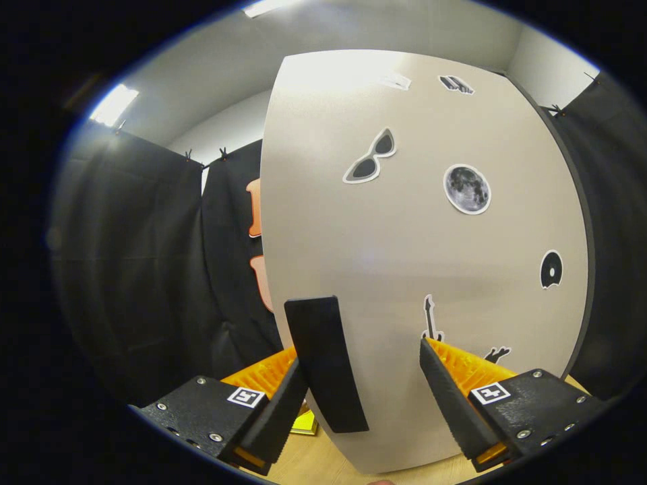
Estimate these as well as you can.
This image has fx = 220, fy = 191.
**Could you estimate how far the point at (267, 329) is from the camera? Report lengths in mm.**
851 mm

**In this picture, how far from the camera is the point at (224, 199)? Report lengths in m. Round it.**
0.98 m

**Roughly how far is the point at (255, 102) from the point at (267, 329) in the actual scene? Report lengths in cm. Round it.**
165 cm

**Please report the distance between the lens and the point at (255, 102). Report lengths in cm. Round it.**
125 cm

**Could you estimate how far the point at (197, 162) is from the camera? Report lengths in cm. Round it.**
101 cm

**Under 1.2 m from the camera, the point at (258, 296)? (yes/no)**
yes

